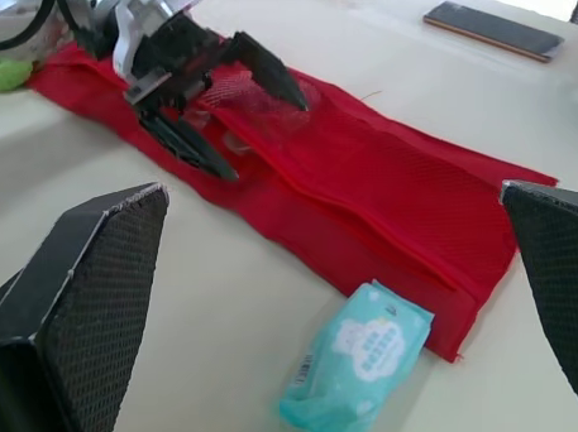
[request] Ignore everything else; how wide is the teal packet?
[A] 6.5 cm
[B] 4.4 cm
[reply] B
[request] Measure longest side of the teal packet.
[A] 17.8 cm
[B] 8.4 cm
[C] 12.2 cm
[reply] B
